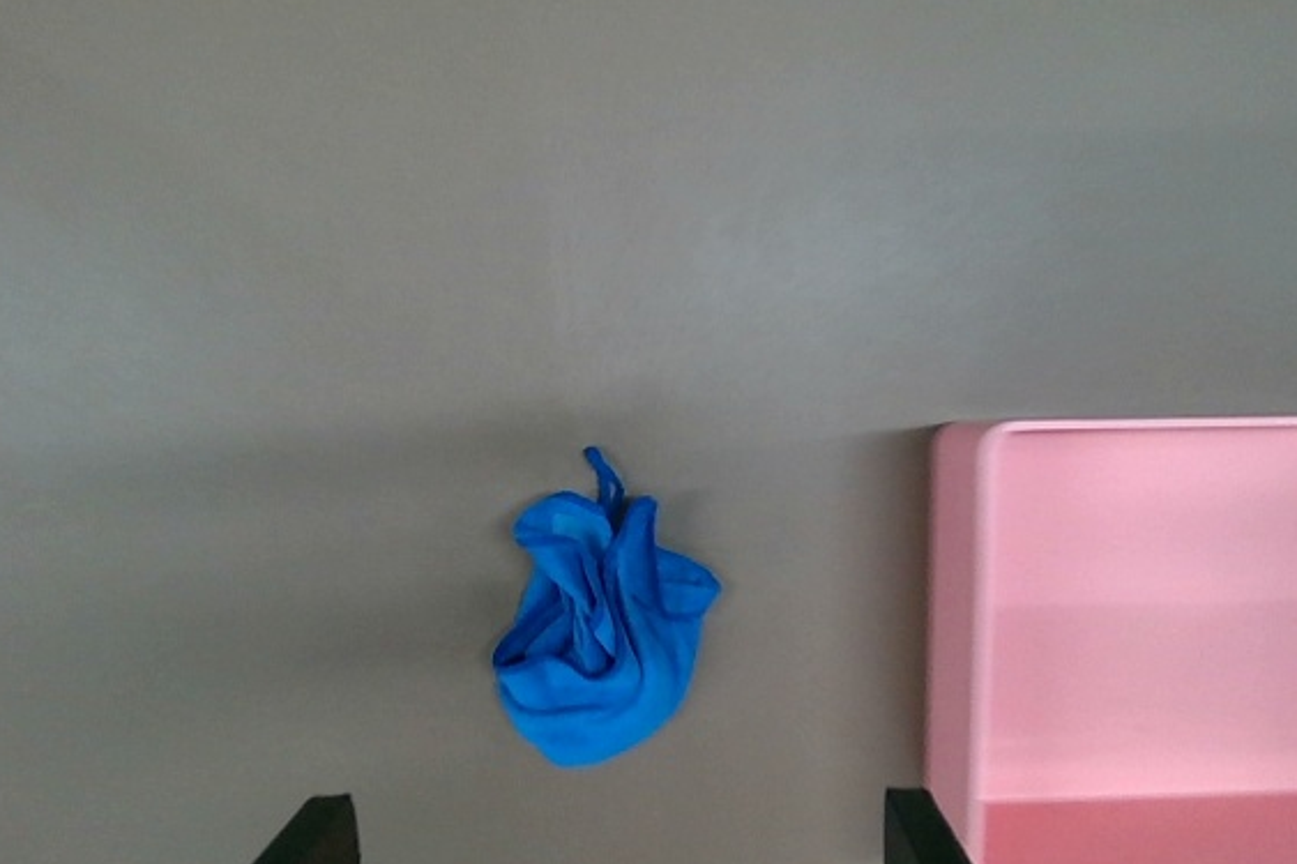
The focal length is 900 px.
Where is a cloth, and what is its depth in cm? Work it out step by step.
Pixel: (595, 657)
Endpoints: (504, 707), (662, 549)
Apparent size = √((662 - 504)² + (707 - 549)²) = 223 px
Physical size ≈ 11.9 cm
Depth = focal length · physical size / apparent size = 900 · 11.9 / 223 = 48.0 cm
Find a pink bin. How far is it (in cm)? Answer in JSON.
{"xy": [1169, 731], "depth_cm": 49.9}
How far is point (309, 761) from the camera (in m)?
0.50
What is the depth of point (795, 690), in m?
0.49
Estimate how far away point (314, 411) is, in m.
0.47
